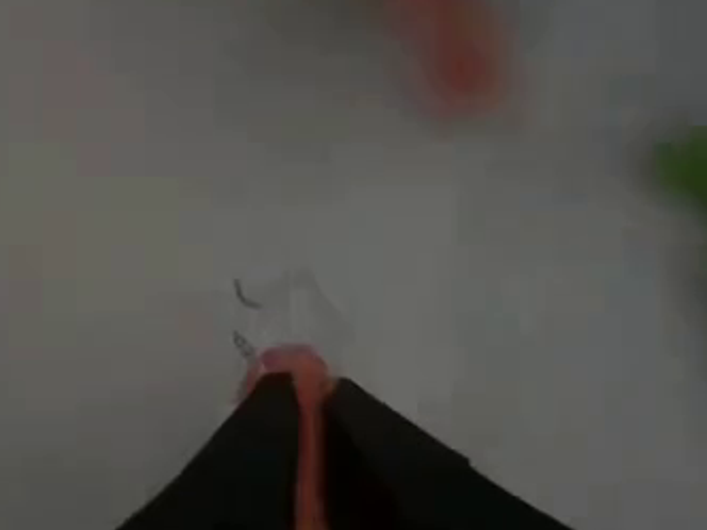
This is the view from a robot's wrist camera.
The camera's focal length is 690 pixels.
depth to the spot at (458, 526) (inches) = 2.5
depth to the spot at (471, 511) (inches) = 2.6
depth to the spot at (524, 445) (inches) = 6.9
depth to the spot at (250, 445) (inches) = 3.1
